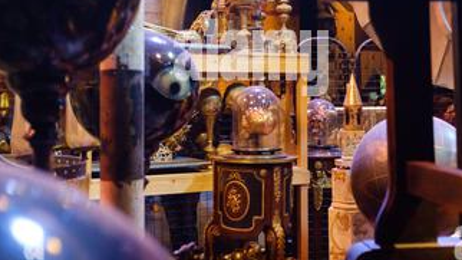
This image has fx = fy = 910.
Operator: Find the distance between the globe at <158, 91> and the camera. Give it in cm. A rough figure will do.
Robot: about 231 centimeters
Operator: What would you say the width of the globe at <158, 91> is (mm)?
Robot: about 278 millimeters
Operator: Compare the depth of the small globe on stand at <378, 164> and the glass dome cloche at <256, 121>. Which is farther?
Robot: the glass dome cloche
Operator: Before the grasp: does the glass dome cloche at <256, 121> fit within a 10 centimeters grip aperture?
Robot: no
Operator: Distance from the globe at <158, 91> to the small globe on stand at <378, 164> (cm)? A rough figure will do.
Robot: about 77 centimeters
